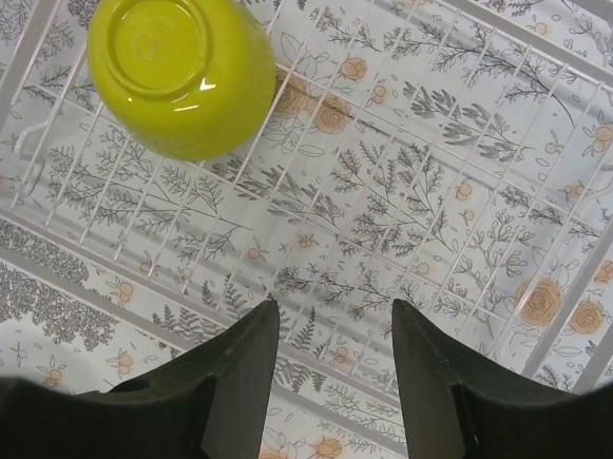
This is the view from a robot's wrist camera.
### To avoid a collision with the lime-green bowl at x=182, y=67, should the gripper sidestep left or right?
right

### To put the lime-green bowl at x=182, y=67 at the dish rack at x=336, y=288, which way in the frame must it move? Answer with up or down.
down

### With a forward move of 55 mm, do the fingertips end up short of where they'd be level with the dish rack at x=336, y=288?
yes

